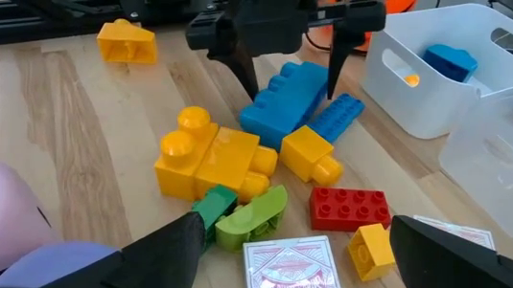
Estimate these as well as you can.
the card distance from fingertips (mm)	123
